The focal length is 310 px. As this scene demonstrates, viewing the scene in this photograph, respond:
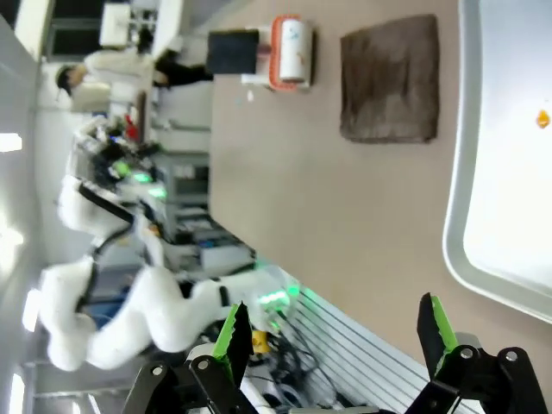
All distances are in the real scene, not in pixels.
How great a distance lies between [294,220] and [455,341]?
0.491 meters

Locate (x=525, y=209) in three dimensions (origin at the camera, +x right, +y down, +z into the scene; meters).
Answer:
(0.247, -0.007, 0.235)

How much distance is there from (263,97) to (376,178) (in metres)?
0.347

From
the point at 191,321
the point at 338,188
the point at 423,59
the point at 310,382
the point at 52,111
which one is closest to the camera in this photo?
the point at 423,59

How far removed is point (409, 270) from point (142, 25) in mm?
4858

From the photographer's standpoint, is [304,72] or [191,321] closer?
[304,72]

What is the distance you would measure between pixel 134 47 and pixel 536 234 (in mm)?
4751

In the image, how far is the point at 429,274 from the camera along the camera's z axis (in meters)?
0.341

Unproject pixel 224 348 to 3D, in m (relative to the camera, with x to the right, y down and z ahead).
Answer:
(-0.015, 0.044, 0.097)

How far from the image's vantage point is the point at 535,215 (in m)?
0.226

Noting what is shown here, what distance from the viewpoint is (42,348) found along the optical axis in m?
2.945

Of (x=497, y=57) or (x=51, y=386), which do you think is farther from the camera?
(x=51, y=386)

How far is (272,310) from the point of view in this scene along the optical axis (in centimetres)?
83.3

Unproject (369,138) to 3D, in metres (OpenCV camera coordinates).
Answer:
(0.128, -0.102, 0.390)

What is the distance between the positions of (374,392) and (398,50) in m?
0.652

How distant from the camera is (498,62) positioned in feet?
0.772

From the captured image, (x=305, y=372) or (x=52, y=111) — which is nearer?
(x=305, y=372)

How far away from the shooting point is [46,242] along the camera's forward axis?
405.2 centimetres

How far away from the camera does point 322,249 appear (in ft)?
1.688

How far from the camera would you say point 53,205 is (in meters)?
4.013

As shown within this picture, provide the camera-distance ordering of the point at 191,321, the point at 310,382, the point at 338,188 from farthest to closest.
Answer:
the point at 310,382 > the point at 191,321 > the point at 338,188

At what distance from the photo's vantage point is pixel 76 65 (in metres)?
1.803

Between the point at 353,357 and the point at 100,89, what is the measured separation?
4.975 m
